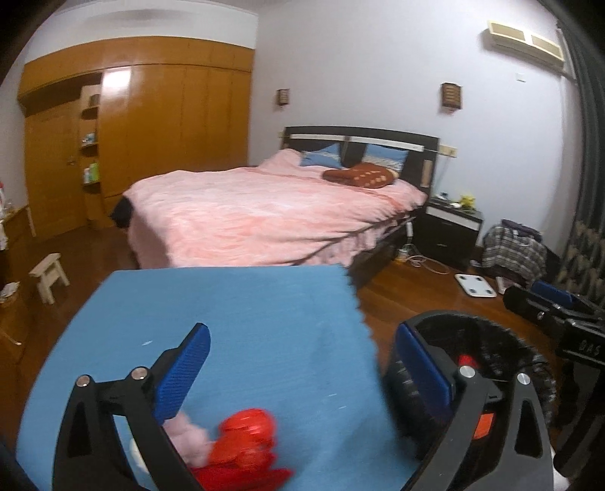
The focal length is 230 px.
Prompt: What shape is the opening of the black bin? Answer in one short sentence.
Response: The bin's opening is round.

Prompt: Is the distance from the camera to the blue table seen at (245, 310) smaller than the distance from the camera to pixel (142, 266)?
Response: Yes.

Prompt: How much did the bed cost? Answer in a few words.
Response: Can't tell from the photo.

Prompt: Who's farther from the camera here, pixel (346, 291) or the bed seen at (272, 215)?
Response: bed seen at (272, 215)

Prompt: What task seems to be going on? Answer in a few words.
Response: Apparently putting items in a bin.

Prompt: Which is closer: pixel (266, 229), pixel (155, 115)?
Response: pixel (266, 229)

